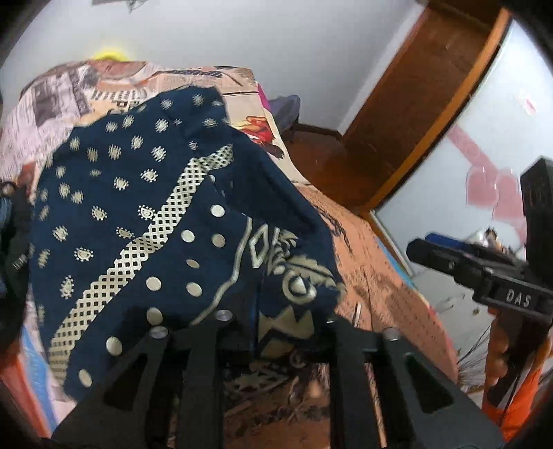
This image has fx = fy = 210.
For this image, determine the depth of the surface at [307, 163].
149.3 centimetres.
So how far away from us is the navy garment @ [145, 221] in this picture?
12.0 centimetres.
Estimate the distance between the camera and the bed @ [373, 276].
24.4 centimetres.
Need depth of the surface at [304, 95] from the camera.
151.6 centimetres.
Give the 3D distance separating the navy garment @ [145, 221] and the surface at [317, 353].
12.4 centimetres.
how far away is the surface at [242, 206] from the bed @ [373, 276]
19.2 centimetres.
